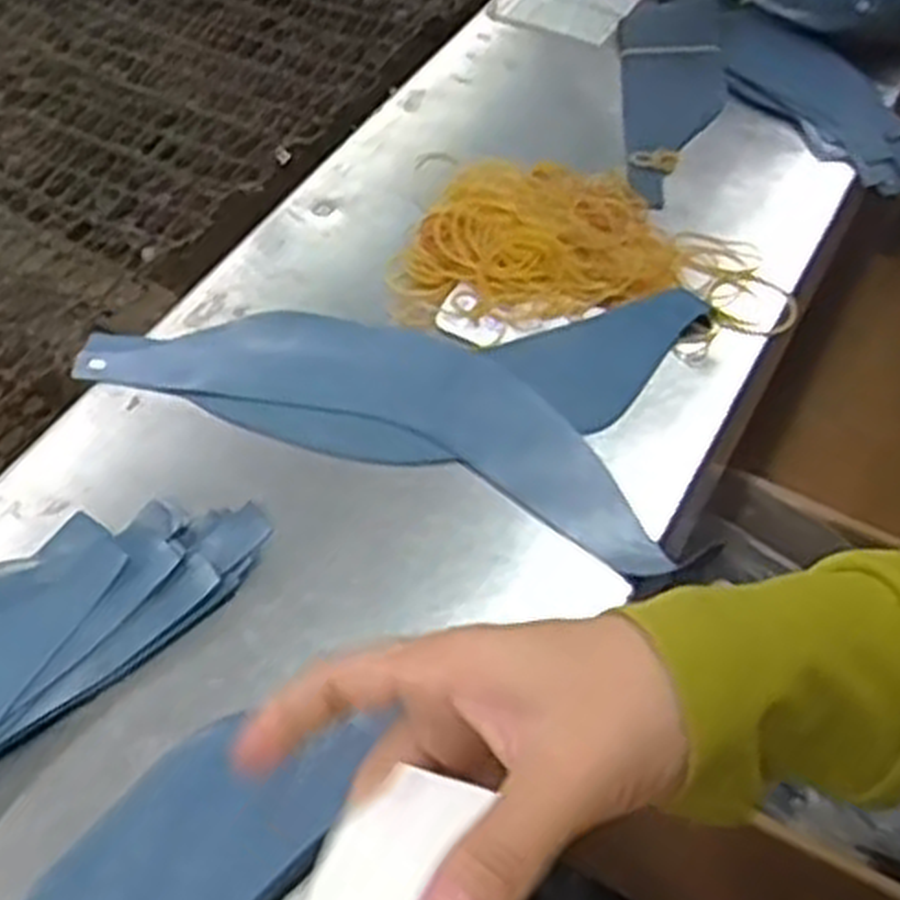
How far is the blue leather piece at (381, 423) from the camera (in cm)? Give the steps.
Opposite edges: (77, 351), (674, 567)
Physical size ≈ 30.0 cm
Size in pixels = sqrt((674 - 77)^2 + (567 - 351)^2) = 635 px
Focal length ≈ 1120 px
Distance = focal length * physical size / size in pixels = 1120 * 30.0 / 635 = 52.9 cm
